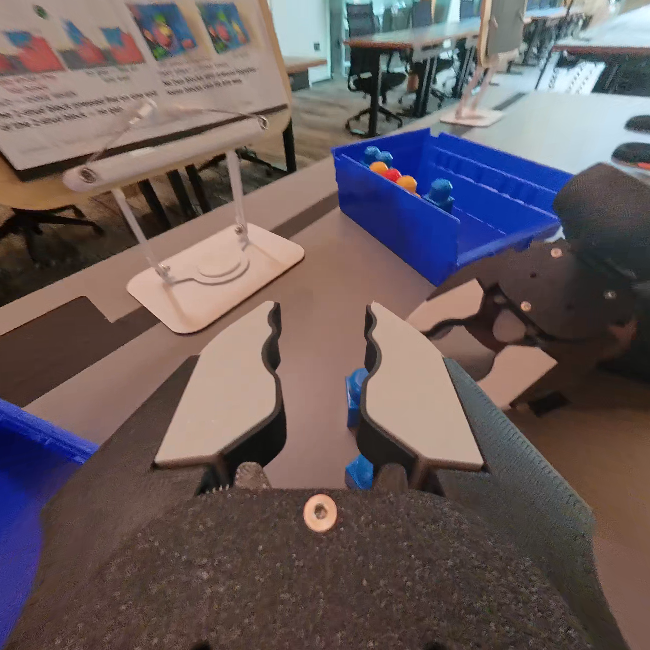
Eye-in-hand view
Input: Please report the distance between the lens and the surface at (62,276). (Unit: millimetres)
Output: That's 1561mm.
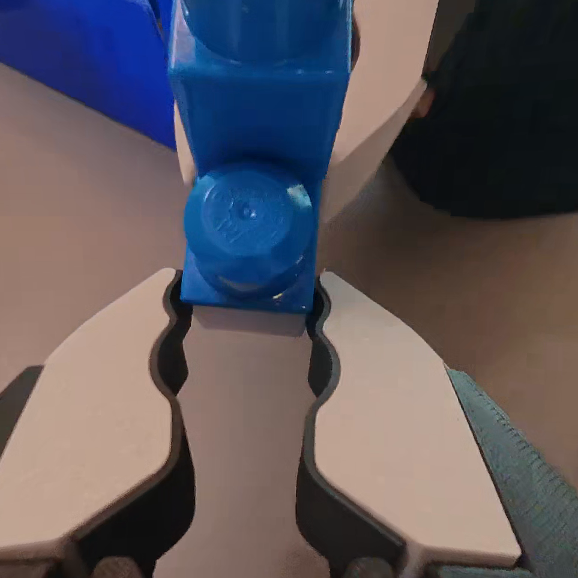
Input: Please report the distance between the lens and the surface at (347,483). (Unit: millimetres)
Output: That's 70mm.
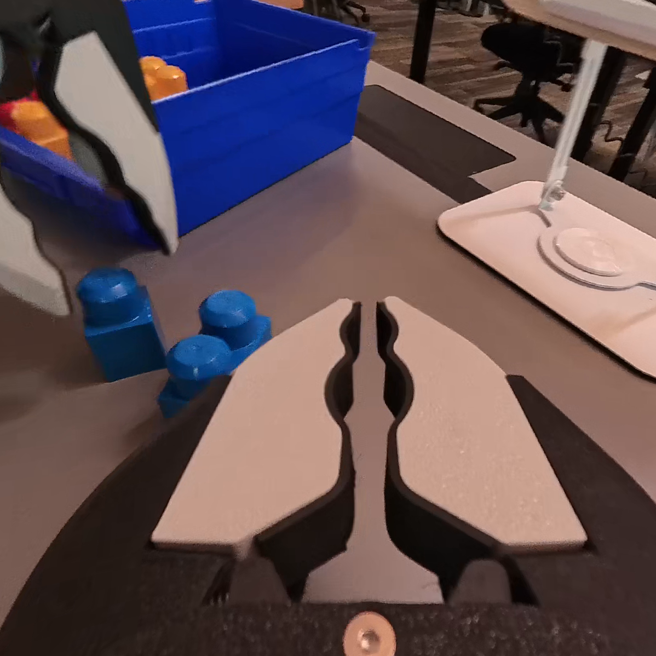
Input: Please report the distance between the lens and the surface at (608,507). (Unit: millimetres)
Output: That's 64mm.
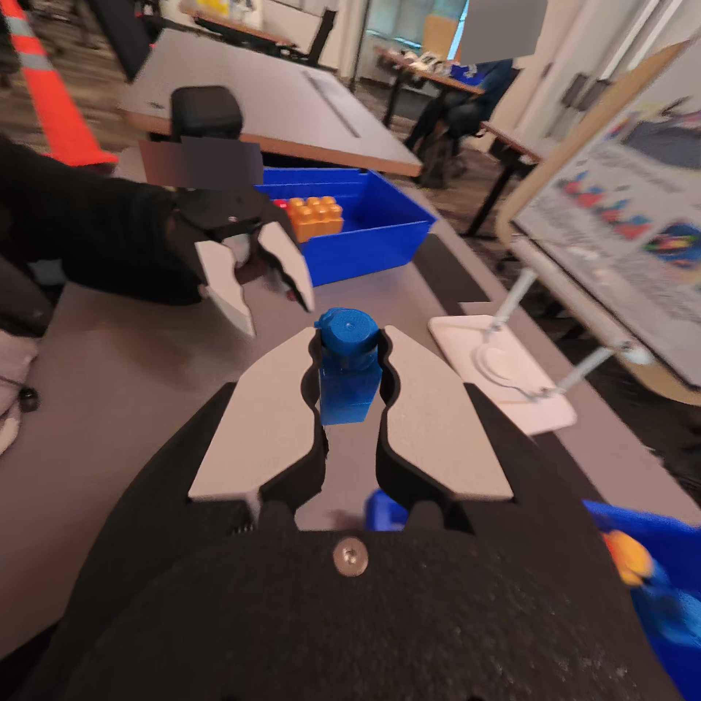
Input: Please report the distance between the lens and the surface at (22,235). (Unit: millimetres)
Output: That's 340mm.
